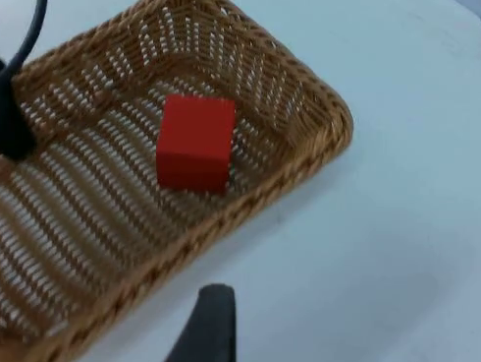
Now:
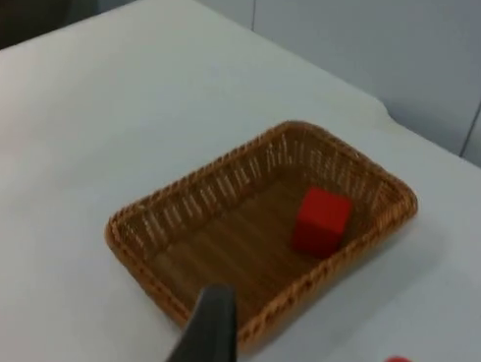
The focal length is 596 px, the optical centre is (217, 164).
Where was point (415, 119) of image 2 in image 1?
out of view
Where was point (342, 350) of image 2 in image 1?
out of view
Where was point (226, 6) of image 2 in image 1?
out of view
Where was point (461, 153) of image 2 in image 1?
out of view
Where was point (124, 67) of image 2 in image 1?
out of view
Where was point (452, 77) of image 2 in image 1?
out of view
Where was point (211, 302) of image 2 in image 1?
on the gripper
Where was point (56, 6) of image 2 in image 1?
out of view
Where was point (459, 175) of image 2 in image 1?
out of view
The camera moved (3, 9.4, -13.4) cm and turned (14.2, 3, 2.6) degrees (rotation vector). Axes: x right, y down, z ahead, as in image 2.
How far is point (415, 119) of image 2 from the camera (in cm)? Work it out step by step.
Match in image 1: out of view, so can't triangulate
Estimated depth ≈ 85.2 cm
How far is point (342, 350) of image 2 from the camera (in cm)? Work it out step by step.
Match in image 1: out of view, so can't triangulate
Estimated depth ≈ 56.7 cm
